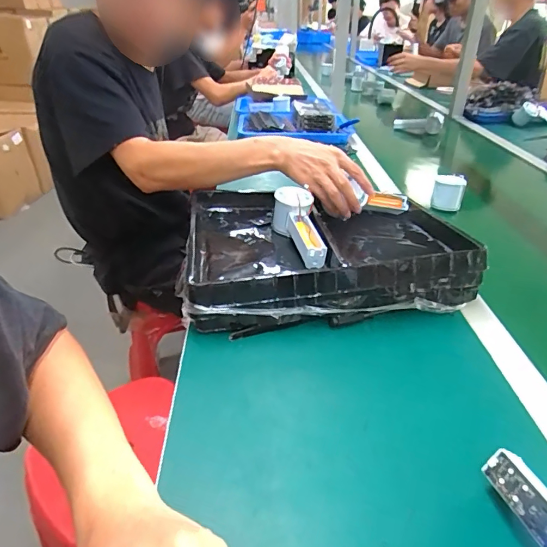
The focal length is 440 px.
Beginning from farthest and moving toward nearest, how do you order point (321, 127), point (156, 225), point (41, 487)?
point (321, 127) → point (156, 225) → point (41, 487)

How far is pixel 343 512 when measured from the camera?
343 mm

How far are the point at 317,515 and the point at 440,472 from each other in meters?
0.116

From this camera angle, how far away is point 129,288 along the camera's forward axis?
103.4cm

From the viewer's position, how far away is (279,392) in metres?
0.447

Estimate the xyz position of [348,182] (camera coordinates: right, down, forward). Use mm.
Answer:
(111, -136, 639)

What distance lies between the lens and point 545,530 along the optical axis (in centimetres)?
29.5

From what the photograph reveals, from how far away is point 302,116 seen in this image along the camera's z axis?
1242 millimetres

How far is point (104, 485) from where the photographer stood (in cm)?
31.6

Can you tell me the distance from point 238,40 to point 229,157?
7.516 ft

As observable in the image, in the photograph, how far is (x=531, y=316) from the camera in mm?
1281

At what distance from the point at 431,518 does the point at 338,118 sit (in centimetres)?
117.1

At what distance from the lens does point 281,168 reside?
2.236 ft

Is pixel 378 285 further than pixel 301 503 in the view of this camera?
Yes

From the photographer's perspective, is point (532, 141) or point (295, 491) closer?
point (295, 491)

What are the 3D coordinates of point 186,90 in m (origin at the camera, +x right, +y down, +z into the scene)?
(-0.365, -0.773, 1.839)

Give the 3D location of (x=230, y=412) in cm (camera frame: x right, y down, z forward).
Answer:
(-4.1, 13.4, 42.6)

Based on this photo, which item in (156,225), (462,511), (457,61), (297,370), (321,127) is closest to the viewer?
(462,511)

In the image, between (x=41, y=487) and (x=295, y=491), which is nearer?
(x=295, y=491)

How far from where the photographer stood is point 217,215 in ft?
2.325

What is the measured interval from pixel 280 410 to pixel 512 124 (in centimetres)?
147.3

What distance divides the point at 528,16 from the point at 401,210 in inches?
59.01

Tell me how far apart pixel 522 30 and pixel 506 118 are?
1.905 ft
